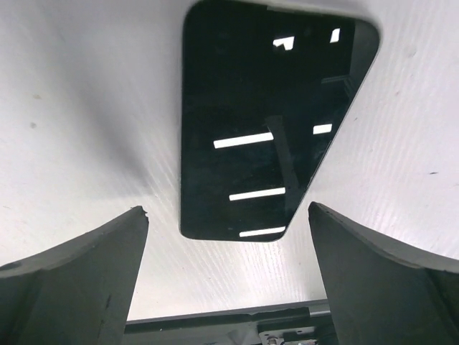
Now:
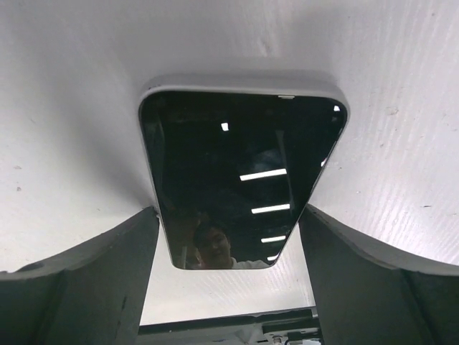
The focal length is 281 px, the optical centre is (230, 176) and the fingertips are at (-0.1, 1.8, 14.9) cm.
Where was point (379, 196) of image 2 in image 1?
[388, 157]
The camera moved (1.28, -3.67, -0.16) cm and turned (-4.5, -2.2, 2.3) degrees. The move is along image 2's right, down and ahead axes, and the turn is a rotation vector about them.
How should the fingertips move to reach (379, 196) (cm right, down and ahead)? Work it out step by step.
Match in image 1: (388, 157)
Lens distortion: small
With the camera's turn undone = (388, 157) rotated by (4.5, 2.2, -2.3) degrees = (403, 127)
Shift in y = 127 - 196 = -69 px
Pixels from centre = 127 - 176 = -49 px
Depth = (focal length × move down - pixels from centre × move ahead) / shift = (281 × (-3.67) - (-49) × (-0.16)) / (-69) = (-1031.27 - 7.84) / (-69) = -1039.11 / (-69) = 15.1 cm
Right of the camera = (x - centre x) × depth / focal length = (379 - 230) × 15.1 / 281 = 8.0 cm
Down from the camera = (y - centre y) × depth / focal length = (196 - 176) × 15.1 / 281 = 1.1 cm
From the fingertips = (right, down, depth) - fingertips = (8.0, 1.1, 15.1) - (-0.1, 1.8, 14.9) = (8.1, -0.7, 0.2) cm
Between the fingers? no
